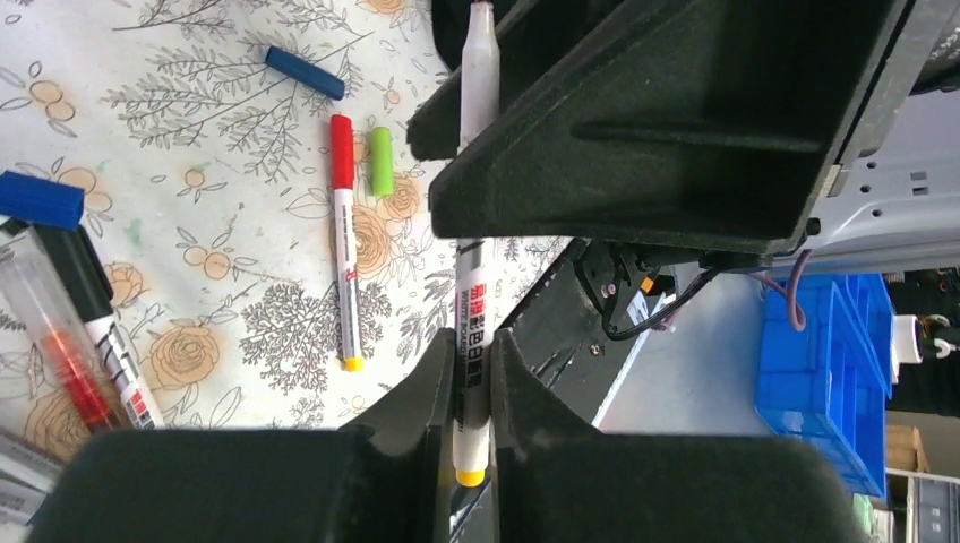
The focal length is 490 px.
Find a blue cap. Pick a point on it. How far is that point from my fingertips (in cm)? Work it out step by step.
Where the fingertips would meet: at (473, 340), depth ≈ 14.9 cm
Blue cap: at (37, 200), depth ≈ 17.1 cm
Ahead = object depth − fingertip depth = 17.1 − 14.9 = 2.2 cm
Right of the fingertips ≈ -15.5 cm
Down from the fingertips ≈ -4.6 cm
Distance = √(ahead² + right² + down²) = √(2.2² + (-15.5)² + (-4.6)²) = 16.3 cm
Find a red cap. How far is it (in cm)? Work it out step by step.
Pixel: (341, 127)
Opposite edges: (341, 115), (344, 187)
Apparent size = √((344 − 341)² + (187 − 115)²) = 72 px
Physical size ≈ 4.1 cm
Depth = focal length × physical size / apparent size = 490 × 4.1 / 72 = 27.9 cm
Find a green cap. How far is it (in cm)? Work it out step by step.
Pixel: (382, 147)
Opposite edges: (381, 127), (384, 194)
Apparent size = √((384 − 381)² + (194 − 127)²) = 67 px
Physical size ≈ 4.1 cm
Depth = focal length × physical size / apparent size = 490 × 4.1 / 67 = 30.0 cm
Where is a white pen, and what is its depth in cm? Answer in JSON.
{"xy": [481, 51], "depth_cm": 11.5}
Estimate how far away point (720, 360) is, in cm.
59.5
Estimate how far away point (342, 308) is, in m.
0.265
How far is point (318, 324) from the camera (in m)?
0.258
